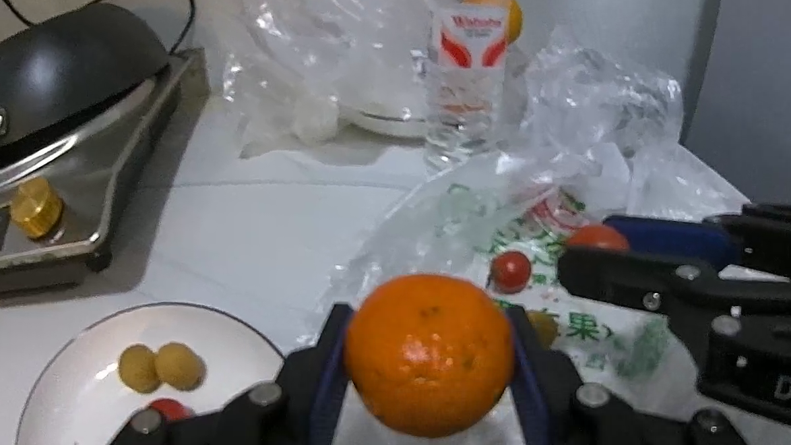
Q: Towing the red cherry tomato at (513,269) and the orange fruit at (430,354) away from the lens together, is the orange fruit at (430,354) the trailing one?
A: Yes.
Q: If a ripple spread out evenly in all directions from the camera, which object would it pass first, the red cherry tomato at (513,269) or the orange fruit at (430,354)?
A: The orange fruit.
